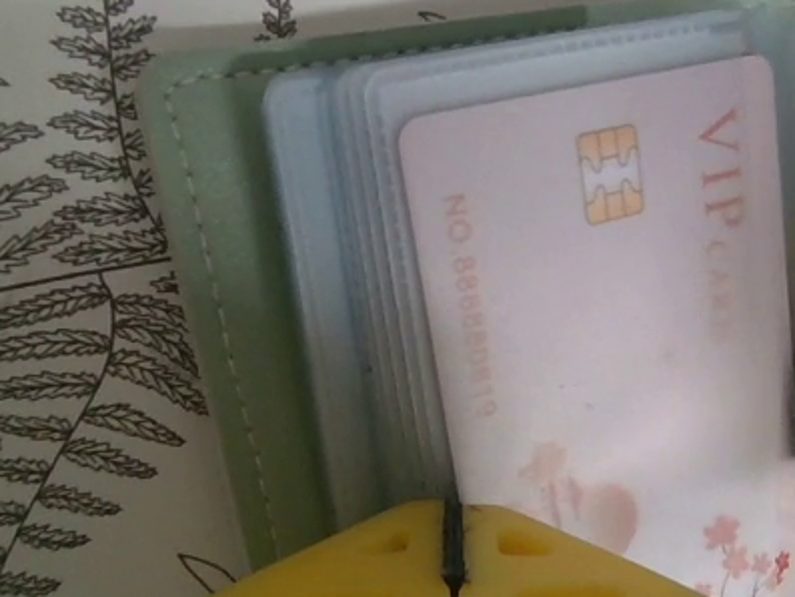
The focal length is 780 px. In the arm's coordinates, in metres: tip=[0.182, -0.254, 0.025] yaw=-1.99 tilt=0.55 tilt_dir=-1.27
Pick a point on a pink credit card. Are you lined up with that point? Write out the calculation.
Pink credit card: at (591, 357)
Where the gripper would land: (411, 504)
Error right in the picture ≈ 0.019 m
Error up in the picture ≈ 0.021 m
Picture right, in the arm's axes = (cos(yaw), sin(yaw)) = (cos(-1.99), sin(-1.99)) = (-0.407, -0.913)
Picture up, in the arm's axes = (-sin(yaw), cos(yaw)) = (0.913, -0.407)
Move = error right × picture right + error up × picture up = 0.019 × (-0.407, -0.913) + 0.021 × (0.913, -0.407) = (0.011, -0.026) m
Goal = tip + move = (0.182, -0.254) + (0.011, -0.026) = (0.193, -0.280) m
Distance to move = √(0.011² + (-0.026)²) = 0.028 m
Lined up (within 0.02 m)? 0.028 ≥ 0.02, so no
